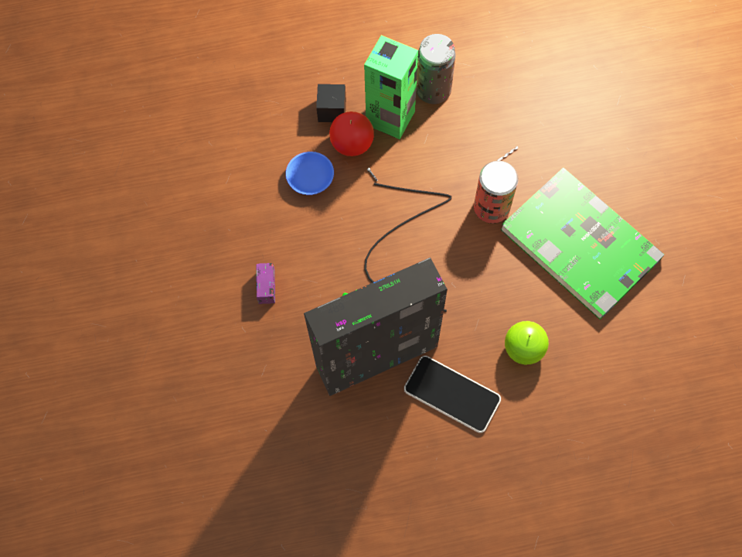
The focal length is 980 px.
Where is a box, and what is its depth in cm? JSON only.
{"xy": [377, 326], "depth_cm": 141.8}
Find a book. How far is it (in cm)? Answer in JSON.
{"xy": [581, 243], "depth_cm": 171.3}
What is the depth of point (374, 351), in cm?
152.6
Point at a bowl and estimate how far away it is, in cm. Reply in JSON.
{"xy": [310, 172], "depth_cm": 179.3}
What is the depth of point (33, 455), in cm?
161.4
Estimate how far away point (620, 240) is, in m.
1.714
